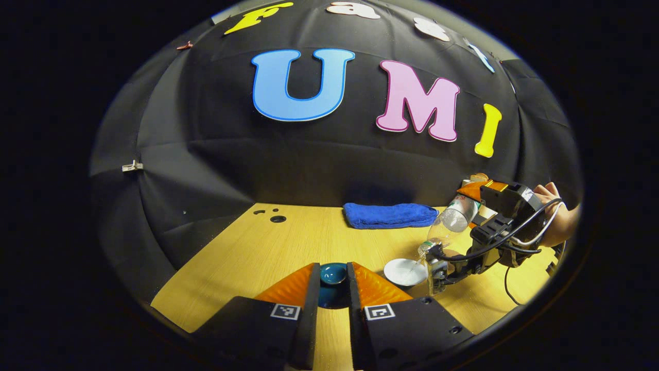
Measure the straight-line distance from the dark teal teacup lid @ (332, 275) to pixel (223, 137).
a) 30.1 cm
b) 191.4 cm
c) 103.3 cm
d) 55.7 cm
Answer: d) 55.7 cm
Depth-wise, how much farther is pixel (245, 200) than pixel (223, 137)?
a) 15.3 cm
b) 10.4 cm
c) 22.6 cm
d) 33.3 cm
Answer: a) 15.3 cm
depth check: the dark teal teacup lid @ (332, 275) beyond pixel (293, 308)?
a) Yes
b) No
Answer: a) Yes
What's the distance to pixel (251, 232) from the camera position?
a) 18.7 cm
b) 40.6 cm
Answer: b) 40.6 cm
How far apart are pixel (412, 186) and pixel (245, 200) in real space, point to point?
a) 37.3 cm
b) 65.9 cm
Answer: b) 65.9 cm
